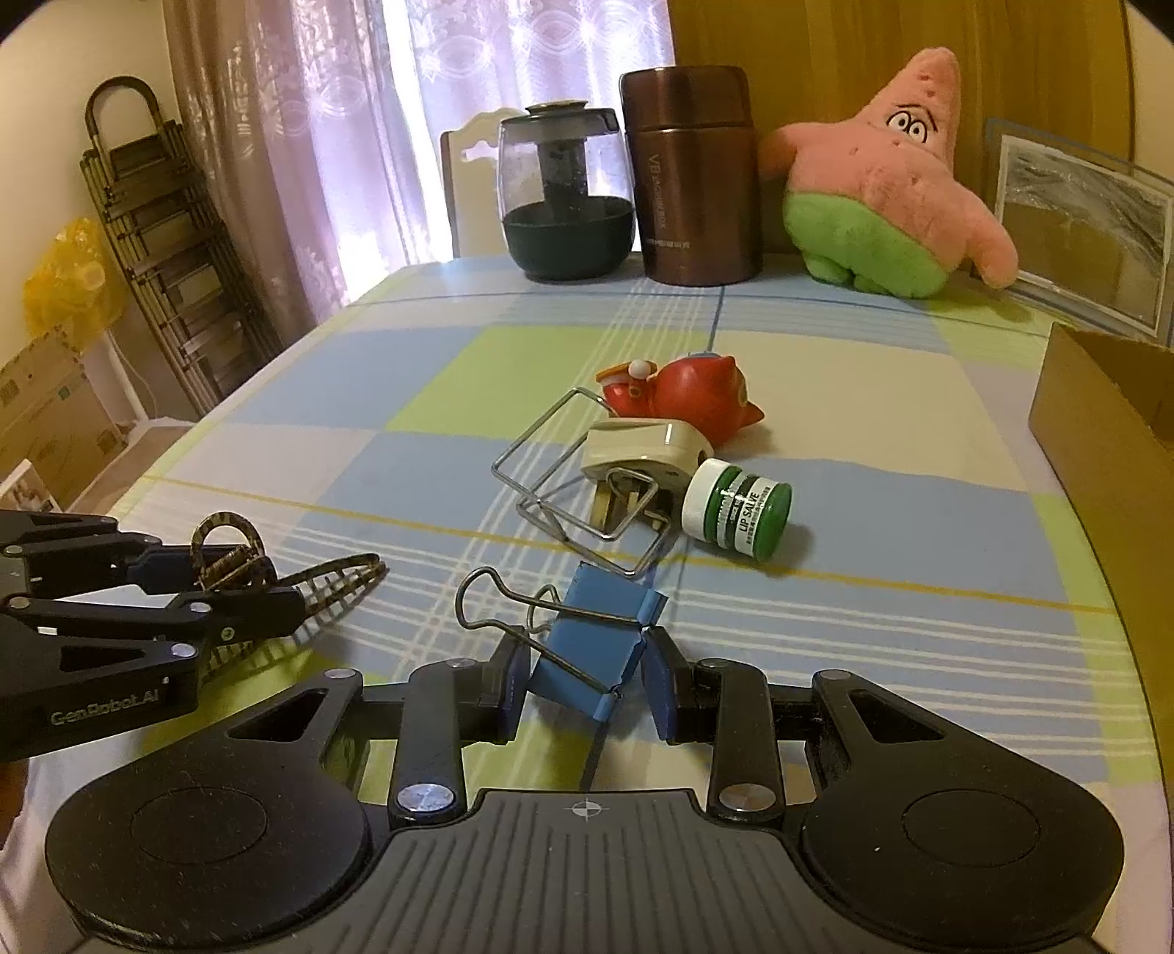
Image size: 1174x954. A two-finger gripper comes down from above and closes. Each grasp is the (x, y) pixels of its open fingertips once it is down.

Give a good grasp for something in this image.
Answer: [[572, 497], [798, 522]]

